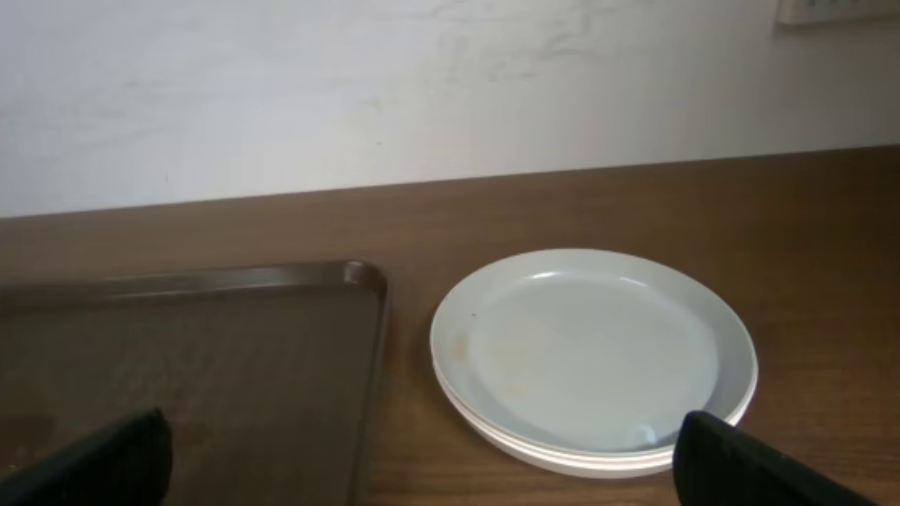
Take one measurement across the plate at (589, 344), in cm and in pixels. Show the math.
True span ≈ 18.3 cm
Opposite edges: (433, 357), (754, 357)
Apparent span = 754 − 433 = 321 px
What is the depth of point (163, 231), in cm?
57.8
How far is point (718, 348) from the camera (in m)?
0.316
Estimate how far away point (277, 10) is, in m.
0.535
